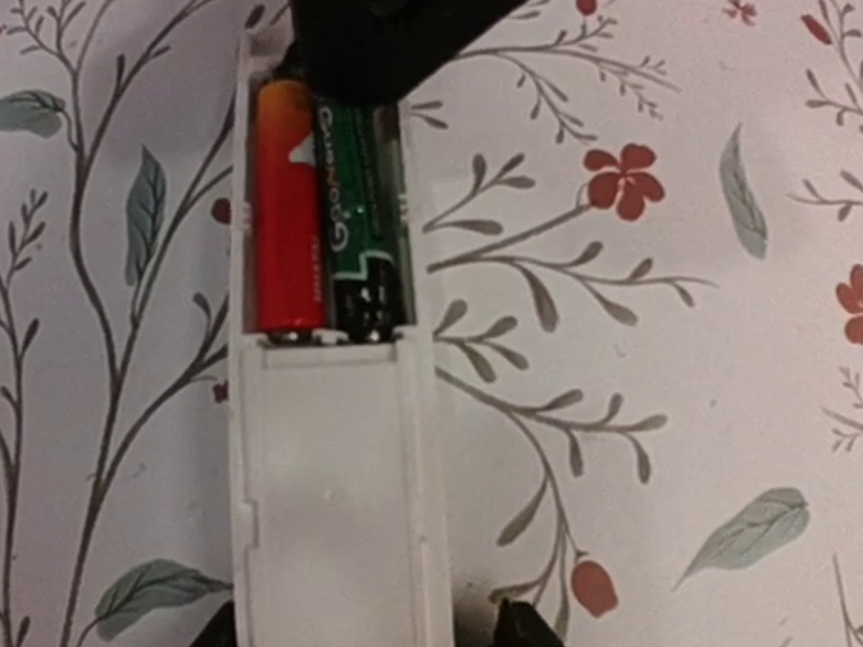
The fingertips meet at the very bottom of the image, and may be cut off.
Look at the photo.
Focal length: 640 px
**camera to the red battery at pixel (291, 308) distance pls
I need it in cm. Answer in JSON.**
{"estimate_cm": 8.9}

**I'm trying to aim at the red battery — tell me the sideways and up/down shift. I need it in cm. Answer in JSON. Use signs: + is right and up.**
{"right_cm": -1.2, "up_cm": 4.8}

